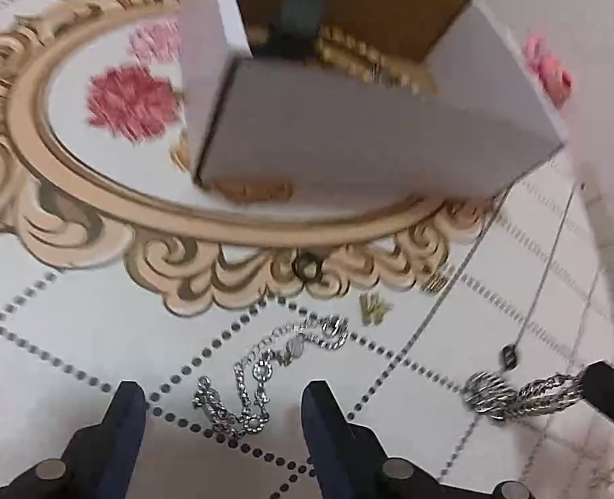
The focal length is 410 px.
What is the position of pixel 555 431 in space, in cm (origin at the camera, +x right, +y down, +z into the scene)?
(16.2, 10.4, 20.3)

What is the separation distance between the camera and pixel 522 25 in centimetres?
78.2

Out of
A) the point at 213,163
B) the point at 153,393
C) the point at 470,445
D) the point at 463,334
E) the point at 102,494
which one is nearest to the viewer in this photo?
the point at 102,494

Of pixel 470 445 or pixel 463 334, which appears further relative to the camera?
pixel 463 334

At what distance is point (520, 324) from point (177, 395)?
0.191m

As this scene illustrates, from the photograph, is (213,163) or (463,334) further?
(463,334)

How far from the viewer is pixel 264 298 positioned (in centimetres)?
15.4

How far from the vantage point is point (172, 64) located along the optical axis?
181 mm

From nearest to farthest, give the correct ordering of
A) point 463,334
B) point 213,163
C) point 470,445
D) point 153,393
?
point 153,393
point 213,163
point 470,445
point 463,334

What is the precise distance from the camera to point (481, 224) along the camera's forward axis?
228mm

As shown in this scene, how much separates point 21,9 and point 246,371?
22.8cm

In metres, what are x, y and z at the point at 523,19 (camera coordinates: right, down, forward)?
(0.550, -0.549, 0.775)

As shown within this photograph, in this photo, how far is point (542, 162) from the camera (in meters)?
0.196

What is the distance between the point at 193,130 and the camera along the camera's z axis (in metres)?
0.152

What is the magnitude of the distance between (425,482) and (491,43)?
239 millimetres

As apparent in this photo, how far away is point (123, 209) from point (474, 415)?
0.603ft

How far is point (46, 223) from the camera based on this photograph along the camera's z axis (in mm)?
129

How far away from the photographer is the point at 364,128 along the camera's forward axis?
14.7 centimetres

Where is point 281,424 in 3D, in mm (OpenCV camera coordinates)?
(-8, 63, 139)

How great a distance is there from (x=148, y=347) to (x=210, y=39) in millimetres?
108

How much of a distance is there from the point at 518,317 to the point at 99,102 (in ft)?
0.804

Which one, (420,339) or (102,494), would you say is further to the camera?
(420,339)

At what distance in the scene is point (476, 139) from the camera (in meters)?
0.165
